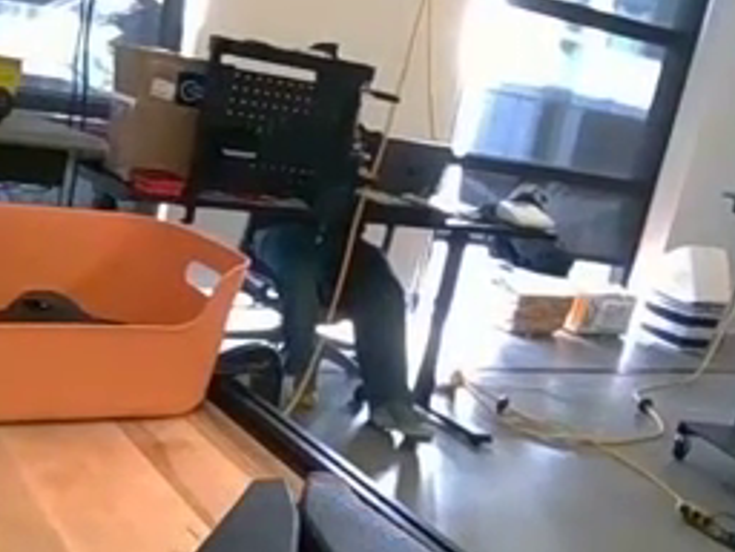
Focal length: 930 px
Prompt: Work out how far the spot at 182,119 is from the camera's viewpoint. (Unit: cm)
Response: Around 241.6 cm

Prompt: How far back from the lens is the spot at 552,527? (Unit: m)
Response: Around 2.771 m

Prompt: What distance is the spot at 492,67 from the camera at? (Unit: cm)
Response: Around 478.7 cm

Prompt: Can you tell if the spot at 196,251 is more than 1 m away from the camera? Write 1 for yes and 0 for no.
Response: 0

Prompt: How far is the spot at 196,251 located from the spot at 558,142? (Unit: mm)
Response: Around 4586 mm

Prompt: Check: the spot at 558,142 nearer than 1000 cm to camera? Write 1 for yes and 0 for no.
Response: 1

